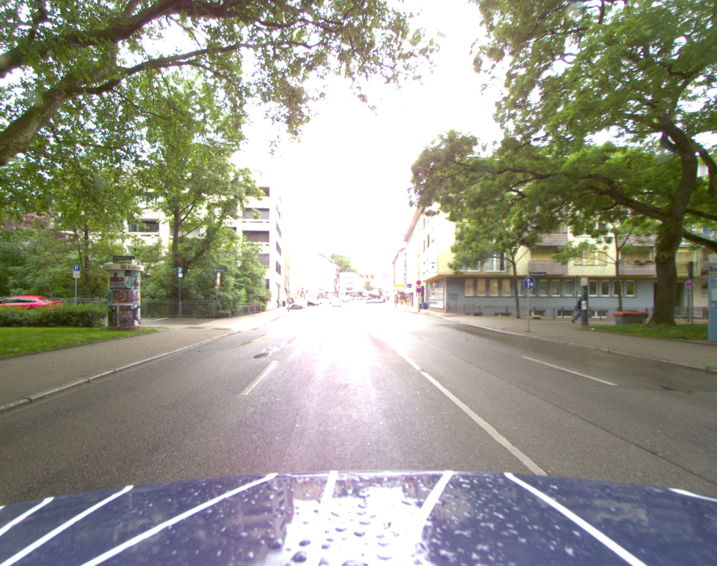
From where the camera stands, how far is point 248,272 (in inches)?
1232

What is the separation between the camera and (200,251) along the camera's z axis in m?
24.5

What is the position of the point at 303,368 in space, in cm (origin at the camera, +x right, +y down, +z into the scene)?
(-135, 206, 801)

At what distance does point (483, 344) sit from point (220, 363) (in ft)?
29.9

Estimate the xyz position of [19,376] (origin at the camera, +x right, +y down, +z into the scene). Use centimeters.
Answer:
(-705, 193, 647)

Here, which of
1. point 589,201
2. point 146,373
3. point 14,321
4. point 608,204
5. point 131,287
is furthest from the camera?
point 608,204

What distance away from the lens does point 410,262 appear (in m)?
73.4

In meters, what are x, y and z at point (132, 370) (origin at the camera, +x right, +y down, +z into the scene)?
(-5.37, 2.07, 7.59)

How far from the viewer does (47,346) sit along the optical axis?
904 centimetres

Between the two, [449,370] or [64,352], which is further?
[64,352]

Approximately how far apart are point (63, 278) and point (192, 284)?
11512 millimetres

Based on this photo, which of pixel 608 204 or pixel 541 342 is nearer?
pixel 541 342

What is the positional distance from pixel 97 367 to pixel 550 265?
36830 mm

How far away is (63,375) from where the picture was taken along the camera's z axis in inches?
267

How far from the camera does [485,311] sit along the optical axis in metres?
35.6

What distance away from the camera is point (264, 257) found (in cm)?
4553

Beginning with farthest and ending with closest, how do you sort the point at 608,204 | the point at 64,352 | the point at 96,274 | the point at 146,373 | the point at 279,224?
the point at 279,224 > the point at 96,274 > the point at 608,204 > the point at 64,352 > the point at 146,373

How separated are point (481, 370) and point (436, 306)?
34.4 meters

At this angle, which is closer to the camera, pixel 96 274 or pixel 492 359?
pixel 492 359

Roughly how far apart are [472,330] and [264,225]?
3486 cm

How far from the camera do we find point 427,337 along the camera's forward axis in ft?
46.2

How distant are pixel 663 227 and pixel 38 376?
943 inches

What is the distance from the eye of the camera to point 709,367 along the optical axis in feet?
28.4
